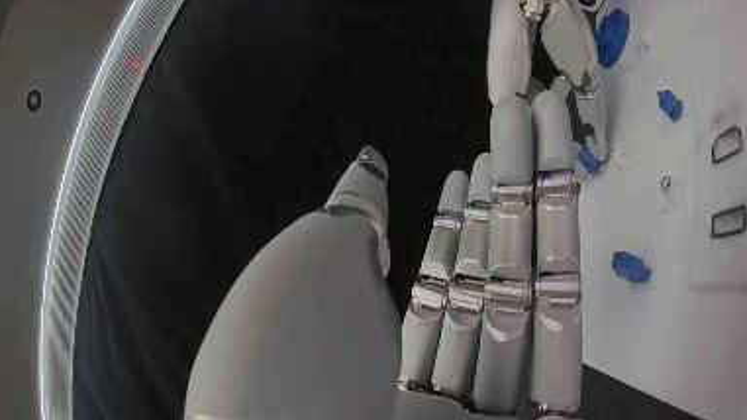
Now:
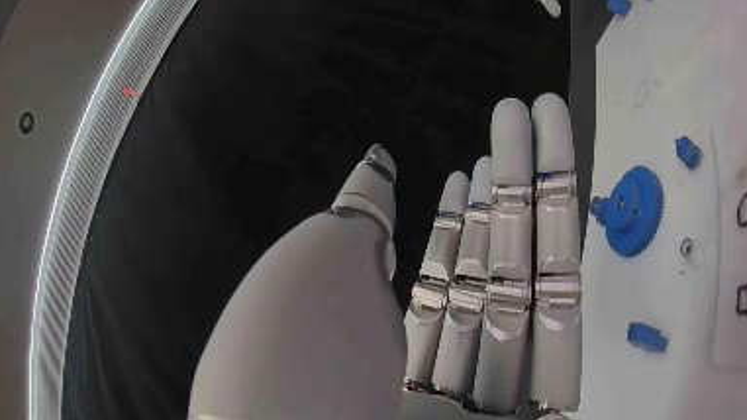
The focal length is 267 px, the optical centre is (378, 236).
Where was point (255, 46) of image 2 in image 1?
[263, 14]
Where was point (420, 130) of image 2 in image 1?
[426, 94]
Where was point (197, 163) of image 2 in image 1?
[206, 130]
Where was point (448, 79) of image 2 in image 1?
[453, 45]
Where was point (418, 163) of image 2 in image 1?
[424, 126]
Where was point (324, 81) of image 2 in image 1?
[332, 47]
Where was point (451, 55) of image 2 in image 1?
[457, 23]
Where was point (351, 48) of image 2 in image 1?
[358, 14]
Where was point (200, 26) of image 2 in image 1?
out of view
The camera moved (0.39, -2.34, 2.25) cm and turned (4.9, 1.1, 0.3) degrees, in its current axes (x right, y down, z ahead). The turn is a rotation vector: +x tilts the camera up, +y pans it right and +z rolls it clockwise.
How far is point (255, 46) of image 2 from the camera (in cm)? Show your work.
In image 1: (263, 14)
Lens distortion: too large to triangulate
Estimated depth ≈ 75.2 cm
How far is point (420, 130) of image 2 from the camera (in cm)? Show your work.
In image 1: (426, 94)
Lens distortion: too large to triangulate
Estimated depth ≈ 62.3 cm
